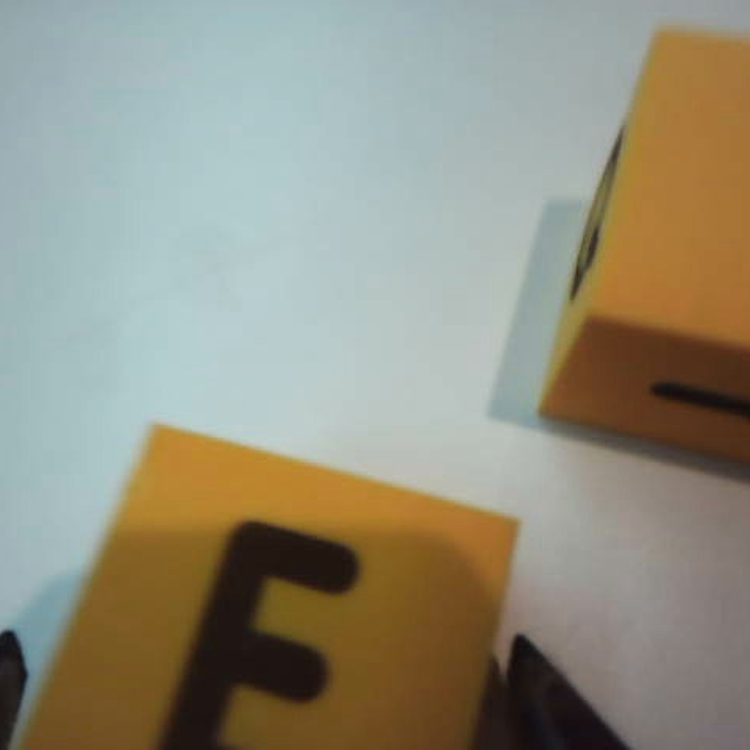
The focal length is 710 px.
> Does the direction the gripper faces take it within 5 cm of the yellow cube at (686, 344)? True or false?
false
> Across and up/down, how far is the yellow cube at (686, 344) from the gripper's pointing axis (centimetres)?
5.6 to the right, then 3.7 up
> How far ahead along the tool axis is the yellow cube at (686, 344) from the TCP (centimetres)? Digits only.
2.1
